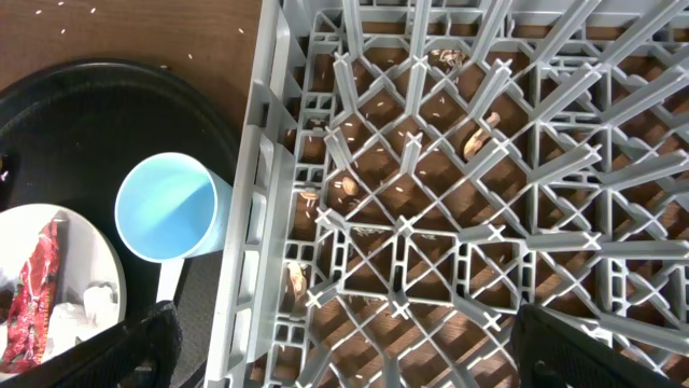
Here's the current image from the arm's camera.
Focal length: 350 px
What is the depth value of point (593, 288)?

Looks like 11 inches.

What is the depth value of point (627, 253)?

Looks like 9 inches.

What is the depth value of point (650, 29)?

Looks like 10 inches.

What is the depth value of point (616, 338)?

Looks like 10 inches.

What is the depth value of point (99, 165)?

Looks like 14 inches.

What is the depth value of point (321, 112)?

Looks like 12 inches.

